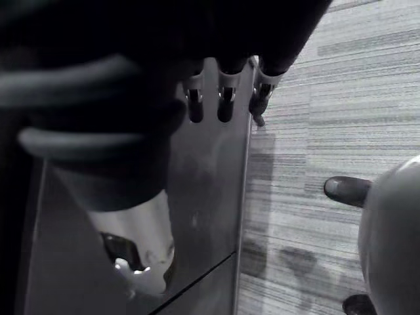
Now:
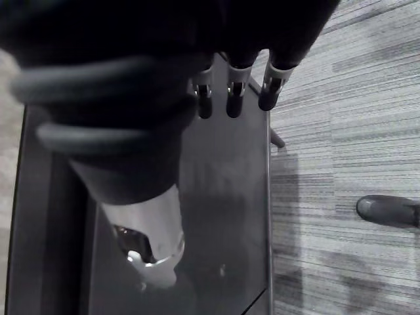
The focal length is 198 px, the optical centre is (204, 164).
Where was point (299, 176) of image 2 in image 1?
[275, 155]
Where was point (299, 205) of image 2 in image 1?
[272, 183]
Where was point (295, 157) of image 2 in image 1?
[273, 137]
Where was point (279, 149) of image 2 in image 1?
[258, 128]
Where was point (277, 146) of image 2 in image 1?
[258, 124]
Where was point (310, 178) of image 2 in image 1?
[284, 158]
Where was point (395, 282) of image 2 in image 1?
[350, 257]
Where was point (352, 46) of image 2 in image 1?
[338, 32]
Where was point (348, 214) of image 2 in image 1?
[316, 193]
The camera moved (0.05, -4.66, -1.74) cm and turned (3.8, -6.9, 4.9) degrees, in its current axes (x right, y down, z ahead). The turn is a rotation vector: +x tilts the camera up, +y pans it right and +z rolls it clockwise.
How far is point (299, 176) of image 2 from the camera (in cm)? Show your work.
Match in image 1: (275, 155)
Lens distortion: small
Corrected for the turn = (275, 155) rotated by (-3.8, 6.9, -4.9) degrees = (303, 161)
Parallax in y = 161 - 176 = -15 px
Pixels from centre = 161 - 164 = -3 px
Depth = (focal length * move down - pixels from centre * move ahead) / parallax = (198 * (-4.66) - (-3) * (-1.74)) / (-15) = (-922.68 - 5.22) / (-15) = -927.9 / (-15) = 61.9 cm
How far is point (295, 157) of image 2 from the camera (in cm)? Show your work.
Match in image 1: (273, 137)
Lens distortion: small
Corrected for the turn = (273, 137) rotated by (-3.8, 6.9, -4.9) degrees = (298, 142)
Parallax in y = 142 - 157 = -15 px
Pixels from centre = 142 - 164 = -22 px
Depth = (focal length * move down - pixels from centre * move ahead) / parallax = (198 * (-4.66) - (-22) * (-1.74)) / (-15) = (-922.68 - 38.28) / (-15) = -960.96 / (-15) = 64.1 cm
